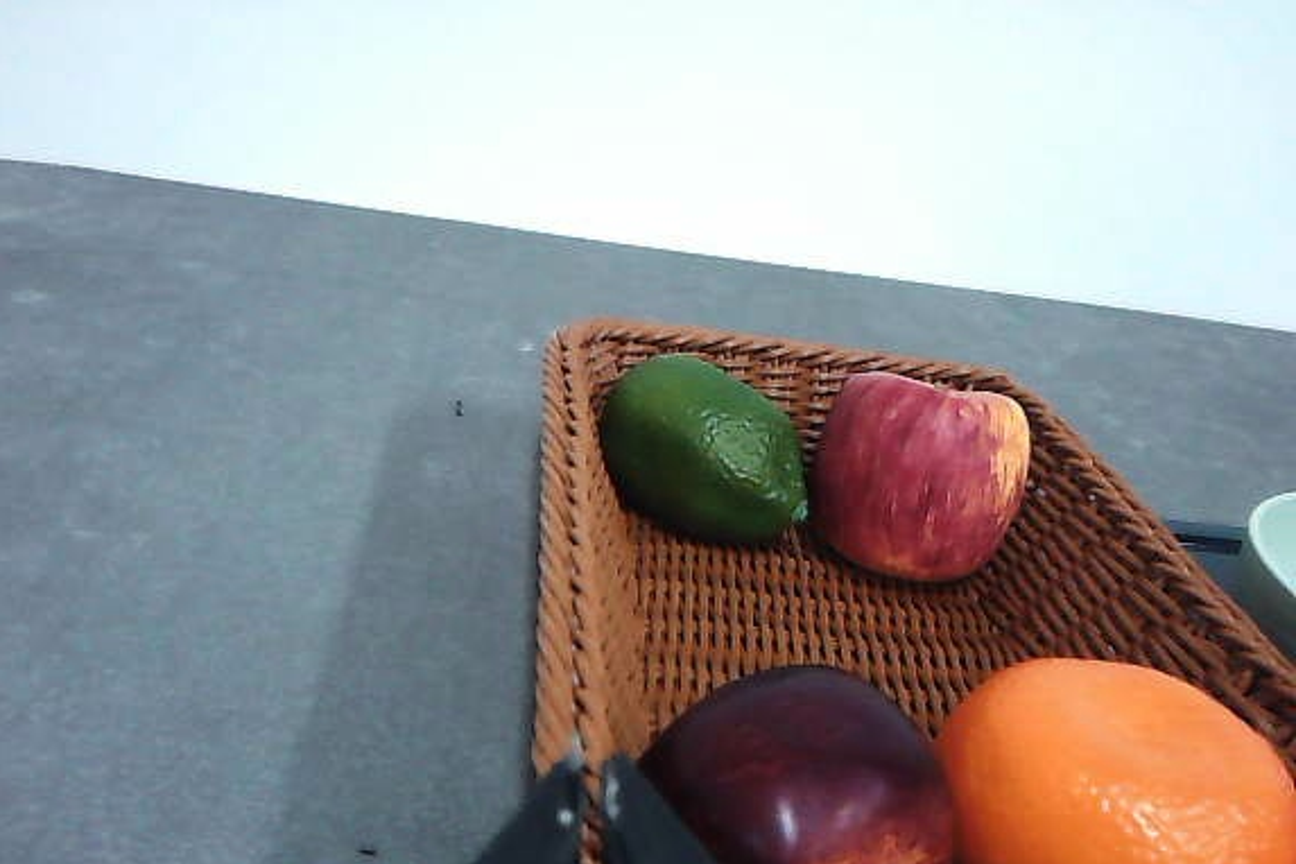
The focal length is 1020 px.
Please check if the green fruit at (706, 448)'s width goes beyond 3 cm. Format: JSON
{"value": true}
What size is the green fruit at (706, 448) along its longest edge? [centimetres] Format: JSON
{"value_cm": 8.4}
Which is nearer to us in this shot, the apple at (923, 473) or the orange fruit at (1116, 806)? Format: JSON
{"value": "orange fruit"}
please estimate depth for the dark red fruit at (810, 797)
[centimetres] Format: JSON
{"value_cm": 20.0}
